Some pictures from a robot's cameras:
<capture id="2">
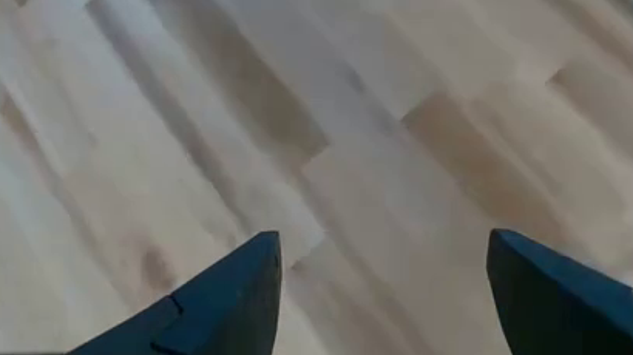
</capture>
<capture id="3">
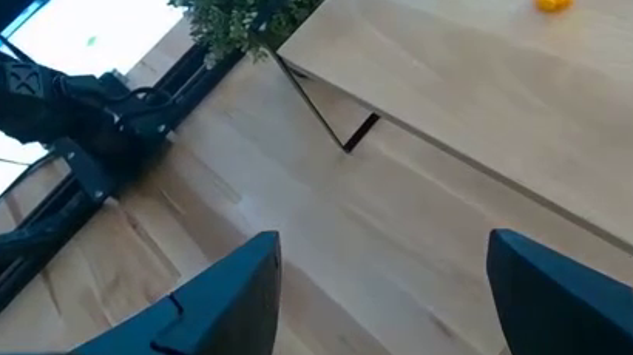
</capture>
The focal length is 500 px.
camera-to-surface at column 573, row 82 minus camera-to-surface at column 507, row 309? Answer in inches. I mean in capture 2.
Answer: 9 inches.
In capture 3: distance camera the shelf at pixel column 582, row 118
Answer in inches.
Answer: 10 inches.
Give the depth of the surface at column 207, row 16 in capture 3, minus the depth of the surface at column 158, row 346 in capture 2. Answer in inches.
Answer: 16 inches.
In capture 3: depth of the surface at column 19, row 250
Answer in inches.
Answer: 24 inches.
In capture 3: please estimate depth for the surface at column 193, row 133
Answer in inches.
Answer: 25 inches.
